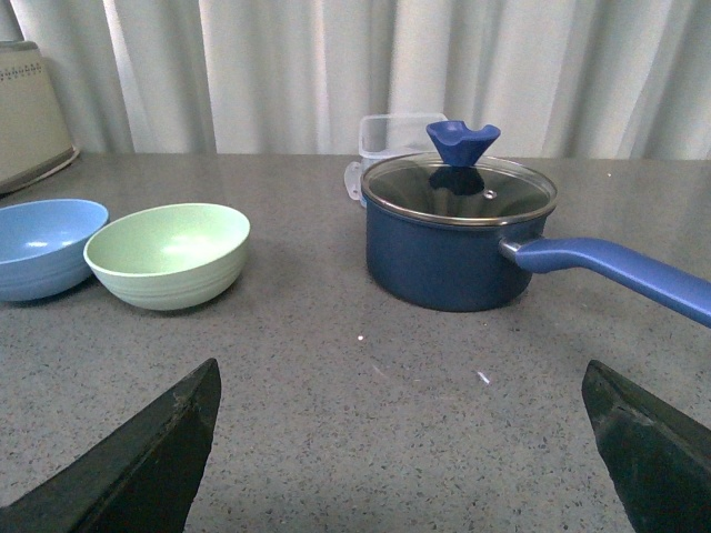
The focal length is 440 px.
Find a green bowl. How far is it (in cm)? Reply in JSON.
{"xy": [167, 258], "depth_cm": 43.6}
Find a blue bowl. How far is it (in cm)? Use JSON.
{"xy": [46, 233], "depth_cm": 46.4}
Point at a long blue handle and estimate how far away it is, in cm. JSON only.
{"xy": [684, 293], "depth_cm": 23.5}
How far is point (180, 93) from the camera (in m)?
0.757
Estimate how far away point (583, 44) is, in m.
0.694
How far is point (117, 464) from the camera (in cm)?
6.7
